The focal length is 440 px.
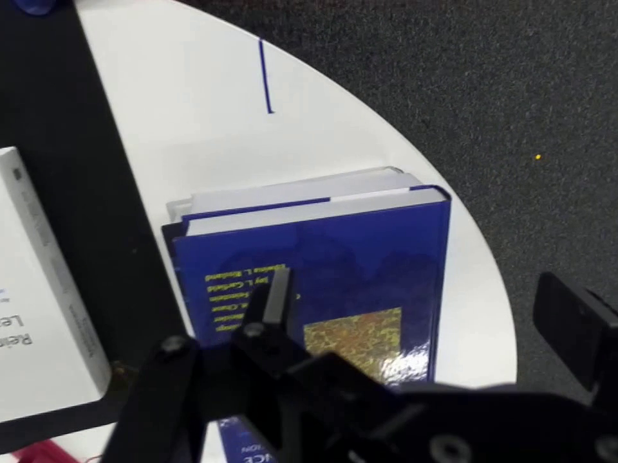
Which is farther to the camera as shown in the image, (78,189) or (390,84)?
(390,84)

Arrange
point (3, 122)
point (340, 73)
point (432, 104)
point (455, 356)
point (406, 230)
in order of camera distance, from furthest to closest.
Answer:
point (432, 104), point (340, 73), point (455, 356), point (3, 122), point (406, 230)

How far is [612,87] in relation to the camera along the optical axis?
1.22 metres

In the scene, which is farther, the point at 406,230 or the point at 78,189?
the point at 78,189

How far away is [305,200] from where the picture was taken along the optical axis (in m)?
0.32

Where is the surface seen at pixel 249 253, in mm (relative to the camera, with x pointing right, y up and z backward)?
(-39, -14, -291)

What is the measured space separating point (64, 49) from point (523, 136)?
122.3cm

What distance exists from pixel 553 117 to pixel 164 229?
1.24m

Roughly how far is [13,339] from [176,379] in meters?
0.37

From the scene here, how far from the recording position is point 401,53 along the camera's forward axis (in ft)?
3.55

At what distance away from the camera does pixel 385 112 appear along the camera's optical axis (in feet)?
3.77

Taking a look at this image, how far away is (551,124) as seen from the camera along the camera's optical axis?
1243mm

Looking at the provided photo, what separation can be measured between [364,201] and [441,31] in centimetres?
94.6

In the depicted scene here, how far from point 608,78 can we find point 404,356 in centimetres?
127.2

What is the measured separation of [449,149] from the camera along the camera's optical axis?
1226 millimetres

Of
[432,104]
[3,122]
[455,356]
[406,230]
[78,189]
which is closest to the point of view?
[406,230]

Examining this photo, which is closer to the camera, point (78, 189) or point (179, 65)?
point (179, 65)

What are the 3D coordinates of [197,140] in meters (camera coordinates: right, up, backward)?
(-0.094, 0.078, -0.379)

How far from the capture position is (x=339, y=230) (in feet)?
0.96

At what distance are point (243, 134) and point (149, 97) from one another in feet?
0.26

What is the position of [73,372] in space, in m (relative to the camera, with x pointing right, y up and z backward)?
(-0.213, -0.128, -0.411)

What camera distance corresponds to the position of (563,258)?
1.49 metres

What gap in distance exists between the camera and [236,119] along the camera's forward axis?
1.236ft
